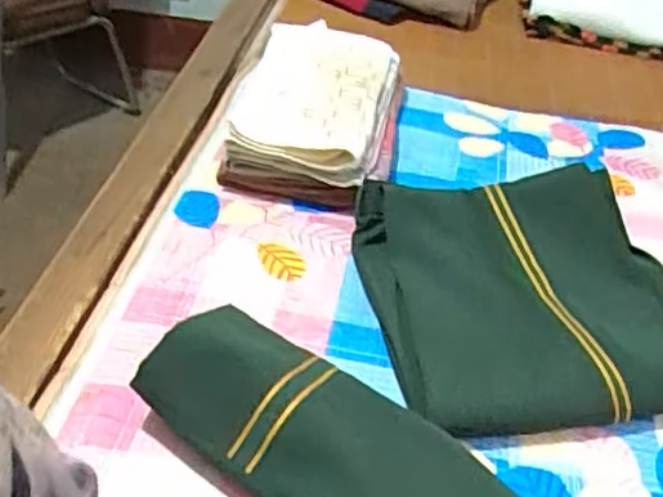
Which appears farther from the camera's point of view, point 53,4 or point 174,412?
point 53,4

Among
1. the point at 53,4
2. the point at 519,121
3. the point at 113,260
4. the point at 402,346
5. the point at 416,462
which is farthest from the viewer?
the point at 53,4

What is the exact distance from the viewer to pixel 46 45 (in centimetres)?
250.5

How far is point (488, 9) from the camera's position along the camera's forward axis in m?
1.465

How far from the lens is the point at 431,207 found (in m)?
0.843

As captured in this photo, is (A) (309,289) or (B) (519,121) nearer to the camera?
(A) (309,289)

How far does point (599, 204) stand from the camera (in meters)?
0.839

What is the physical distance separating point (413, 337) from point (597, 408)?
0.178 metres

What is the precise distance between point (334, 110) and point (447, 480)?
1.717 feet

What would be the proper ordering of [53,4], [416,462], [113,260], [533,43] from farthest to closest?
[53,4]
[533,43]
[113,260]
[416,462]

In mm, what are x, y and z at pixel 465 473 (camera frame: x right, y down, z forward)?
(103, 173, 587)

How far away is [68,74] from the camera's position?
8.338 feet

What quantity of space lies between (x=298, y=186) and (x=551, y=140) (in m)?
0.385

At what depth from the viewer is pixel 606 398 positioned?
0.682 meters

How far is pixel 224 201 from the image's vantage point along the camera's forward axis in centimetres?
91.1

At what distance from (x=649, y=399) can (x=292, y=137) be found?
51.7cm

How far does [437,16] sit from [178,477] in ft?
3.438

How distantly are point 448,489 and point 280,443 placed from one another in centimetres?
13.2

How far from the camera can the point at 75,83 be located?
2.538m

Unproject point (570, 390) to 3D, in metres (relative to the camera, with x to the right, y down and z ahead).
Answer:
(0.215, 0.128, 0.684)

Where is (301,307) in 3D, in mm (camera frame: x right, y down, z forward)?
(-30, 59, 775)

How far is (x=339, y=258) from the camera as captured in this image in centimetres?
84.2

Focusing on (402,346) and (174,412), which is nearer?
(174,412)
